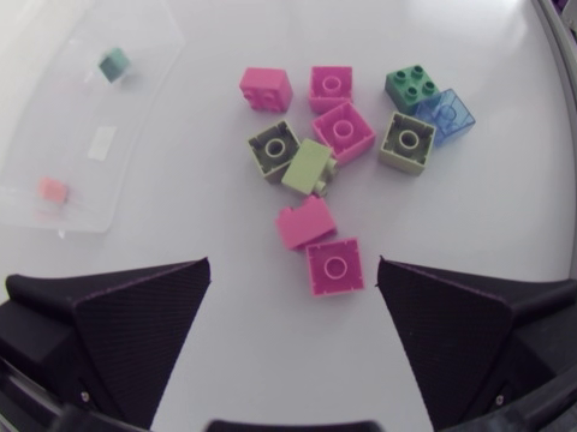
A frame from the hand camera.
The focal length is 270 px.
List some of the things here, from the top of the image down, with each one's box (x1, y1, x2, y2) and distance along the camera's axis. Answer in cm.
light green toy brick: [99, 48, 130, 83]; 24.1 cm
light green toy brick: [385, 65, 438, 115]; 17.0 cm
pink toy brick: [309, 66, 352, 114]; 18.9 cm
pink toy brick: [240, 67, 293, 113]; 18.2 cm
transparent blue toy brick: [415, 89, 476, 146]; 16.3 cm
pink toy brick: [313, 103, 375, 164]; 17.8 cm
light green toy brick: [379, 113, 436, 175]; 17.2 cm
light green toy brick: [248, 120, 299, 184]; 18.7 cm
light green toy brick: [282, 139, 337, 197]; 16.1 cm
pink toy brick: [275, 196, 337, 250]; 15.4 cm
pink toy brick: [307, 239, 364, 296]; 15.8 cm

